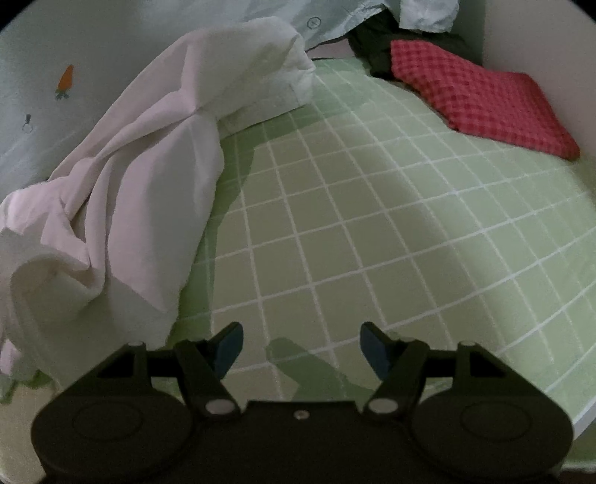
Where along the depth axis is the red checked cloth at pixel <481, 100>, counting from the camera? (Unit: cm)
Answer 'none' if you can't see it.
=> 24.9 cm
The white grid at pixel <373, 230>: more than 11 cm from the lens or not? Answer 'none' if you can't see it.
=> Yes
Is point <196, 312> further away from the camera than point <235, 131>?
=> No
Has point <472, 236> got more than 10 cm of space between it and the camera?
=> Yes
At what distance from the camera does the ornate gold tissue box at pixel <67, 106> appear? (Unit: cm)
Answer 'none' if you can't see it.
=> none
